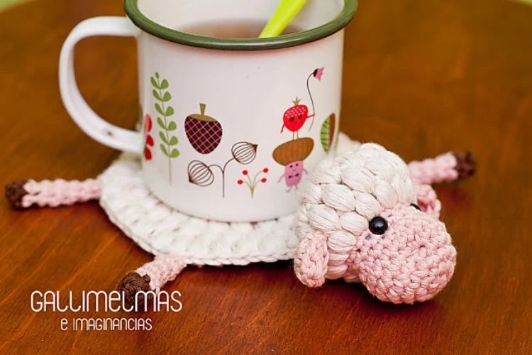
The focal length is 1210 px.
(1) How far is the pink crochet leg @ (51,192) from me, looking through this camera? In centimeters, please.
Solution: 48.4
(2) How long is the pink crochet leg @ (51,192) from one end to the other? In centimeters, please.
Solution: 3.8
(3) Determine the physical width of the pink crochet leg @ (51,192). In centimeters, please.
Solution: 1.1
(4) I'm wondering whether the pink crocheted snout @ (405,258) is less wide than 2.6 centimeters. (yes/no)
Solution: No.
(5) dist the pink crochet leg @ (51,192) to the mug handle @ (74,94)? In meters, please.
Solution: 0.042
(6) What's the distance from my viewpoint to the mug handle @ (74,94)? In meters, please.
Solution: 0.495
